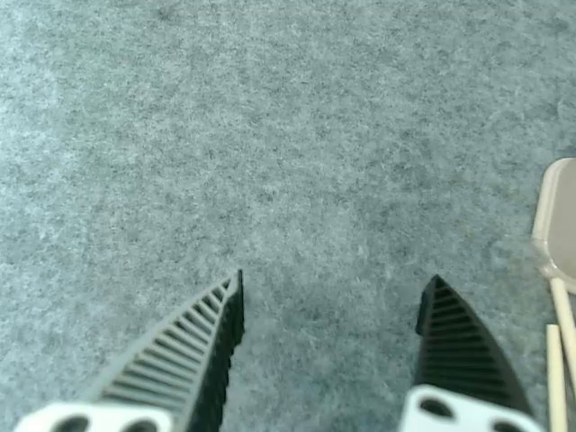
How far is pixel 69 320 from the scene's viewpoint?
0.570 ft

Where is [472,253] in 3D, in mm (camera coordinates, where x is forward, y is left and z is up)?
(199, -93, -19)

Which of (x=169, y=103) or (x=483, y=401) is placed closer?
(x=483, y=401)

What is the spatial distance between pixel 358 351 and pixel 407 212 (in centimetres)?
7.1

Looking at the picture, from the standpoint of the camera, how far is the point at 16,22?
0.721ft

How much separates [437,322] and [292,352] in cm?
9.0

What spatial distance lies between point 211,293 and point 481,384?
0.222 ft

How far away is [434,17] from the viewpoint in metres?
0.24

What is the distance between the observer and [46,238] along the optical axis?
0.18m

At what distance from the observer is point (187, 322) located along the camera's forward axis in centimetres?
10.0

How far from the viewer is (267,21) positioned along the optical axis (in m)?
0.23

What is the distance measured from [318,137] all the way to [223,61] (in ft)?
0.22

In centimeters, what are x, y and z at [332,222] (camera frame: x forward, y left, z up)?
(19.8, -2.5, -0.4)

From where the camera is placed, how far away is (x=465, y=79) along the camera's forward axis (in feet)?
0.76

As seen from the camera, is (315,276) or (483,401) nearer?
(483,401)

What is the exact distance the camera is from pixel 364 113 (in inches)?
8.65

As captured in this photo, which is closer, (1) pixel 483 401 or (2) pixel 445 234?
(1) pixel 483 401

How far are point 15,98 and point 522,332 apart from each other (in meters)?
0.27

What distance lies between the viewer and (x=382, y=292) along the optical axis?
0.19 metres

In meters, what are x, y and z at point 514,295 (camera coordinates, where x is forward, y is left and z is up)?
(0.194, -0.110, -0.039)

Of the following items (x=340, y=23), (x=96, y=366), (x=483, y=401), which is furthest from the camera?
(x=340, y=23)

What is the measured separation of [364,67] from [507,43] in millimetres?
88

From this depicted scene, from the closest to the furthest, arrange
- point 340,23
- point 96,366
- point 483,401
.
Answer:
1. point 483,401
2. point 96,366
3. point 340,23
